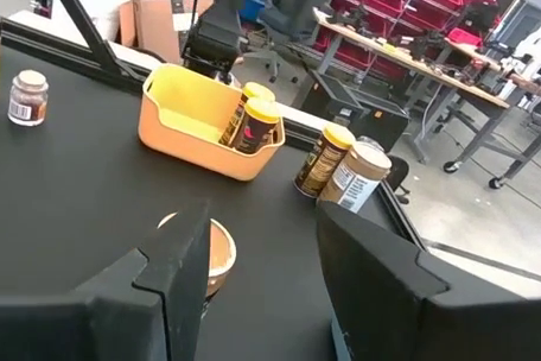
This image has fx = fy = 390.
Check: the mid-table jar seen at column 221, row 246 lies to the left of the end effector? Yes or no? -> yes
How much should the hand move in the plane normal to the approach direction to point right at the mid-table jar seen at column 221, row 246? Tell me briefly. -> Move the gripper 0.016 meters left and 0.104 meters down.
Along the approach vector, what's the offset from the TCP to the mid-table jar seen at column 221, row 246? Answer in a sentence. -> The forward distance from the fingertips along the approach axis to the mid-table jar seen at column 221, row 246 is 0.134 meters.
